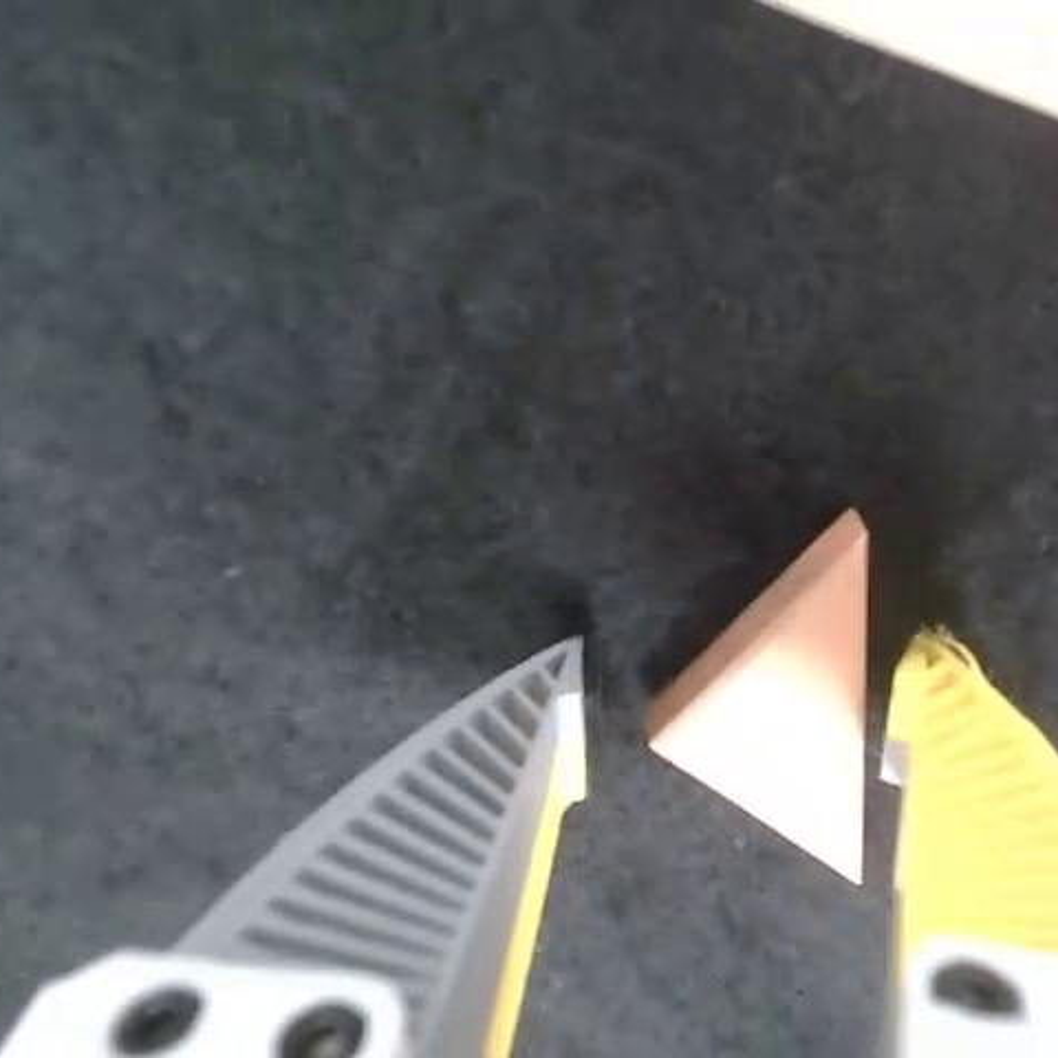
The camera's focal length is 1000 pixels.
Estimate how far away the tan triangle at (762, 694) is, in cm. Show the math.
Physical span ≈ 2.4 cm
Edge pixels: (660, 693), (865, 696)
Apparent span = √((865 − 660)² + (696 − 693)²) = 205 px
Distance from the camera = focal length × physical span ÷ apparent span = 1000 × 2.4 ÷ 205 = 11.7 cm
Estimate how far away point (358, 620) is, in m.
0.115
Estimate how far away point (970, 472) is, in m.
0.108
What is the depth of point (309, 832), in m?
0.090
